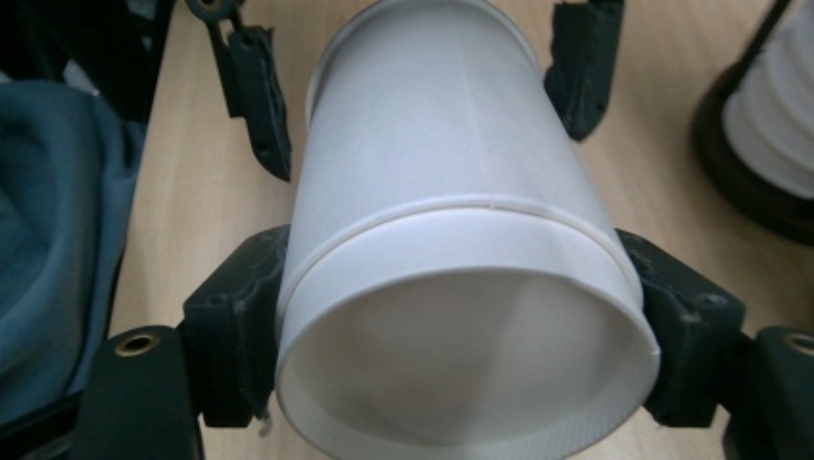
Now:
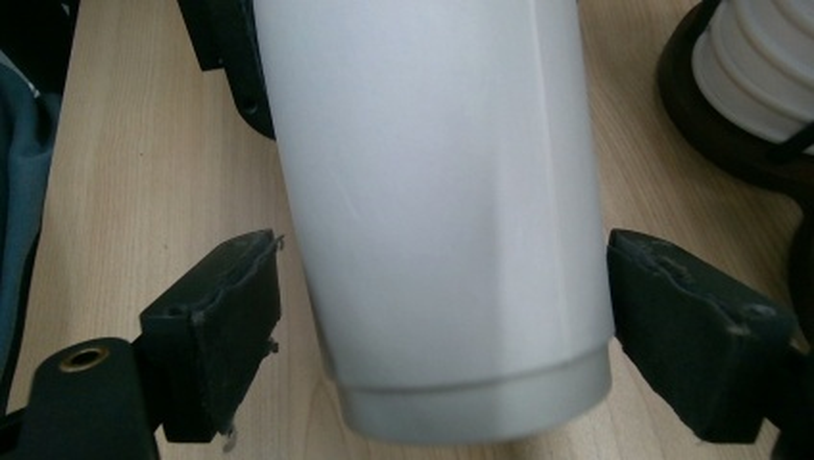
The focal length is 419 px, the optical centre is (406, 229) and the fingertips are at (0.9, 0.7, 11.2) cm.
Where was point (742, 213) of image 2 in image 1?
[771, 262]
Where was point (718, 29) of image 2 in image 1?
[751, 90]
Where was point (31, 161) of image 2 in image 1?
[120, 185]
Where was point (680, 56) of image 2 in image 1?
[712, 112]
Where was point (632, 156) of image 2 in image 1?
[665, 203]
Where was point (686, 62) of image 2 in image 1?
[717, 118]
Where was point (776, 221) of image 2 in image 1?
[807, 273]
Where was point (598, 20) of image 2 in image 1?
[634, 75]
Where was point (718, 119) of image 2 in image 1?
[748, 175]
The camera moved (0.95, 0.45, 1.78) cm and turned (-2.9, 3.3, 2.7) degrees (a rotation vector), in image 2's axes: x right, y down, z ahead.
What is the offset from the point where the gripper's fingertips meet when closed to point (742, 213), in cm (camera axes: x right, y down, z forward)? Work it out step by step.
Match in image 1: (771, 262)
Lens distortion: small
Corrected for the turn = (771, 262) rotated by (2.9, -3.3, -2.7) degrees = (731, 224)
Disparity in x = 731 - 742 = -11 px
Pixels from centre = 731 - 406 = 325 px
Depth = (focal length * move right - pixels from centre * move ahead) / disparity = (419 * 0.95 - 325 * 1.78) / (-11) = (398.05 - 578.5) / (-11) = -180.45 / (-11) = 16.4 cm
Right of the camera ≈ 13.3 cm
Down from the camera ≈ -0.6 cm
Offset = (right, down, depth) - fingertips = (13.3, -0.6, 16.4) - (0.9, 0.7, 11.2) = (12.4, -1.3, 5.2) cm
Between the fingers? no
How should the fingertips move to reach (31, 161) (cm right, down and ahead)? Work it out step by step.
Match in image 1: (120, 185)
Lens distortion: small
Corrected for the turn = (120, 185) rotated by (2.9, -3.3, -2.7) degrees = (79, 176)
Disparity in x = 79 - 31 = 48 px
Pixels from centre = 79 - 406 = -327 px
Depth = (focal length * move right - pixels from centre * move ahead) / disparity = (419 * 0.95 - (-327) * 1.78) / 48 = (398.05 - (-582.06)) / 48 = 980.11 / 48 = 20.4 cm
Right of the camera = (x - centre x) * depth / focal length = (31 - 406) * 20.4 / 419 = -18.3 cm
Down from the camera = (y - centre y) * depth / focal length = (161 - 229) * 20.4 / 419 = -3.3 cm
Offset = (right, down, depth) - fingertips = (-18.3, -3.3, 20.4) - (0.9, 0.7, 11.2) = (-19.2, -4.0, 9.2) cm
Between the fingers? no
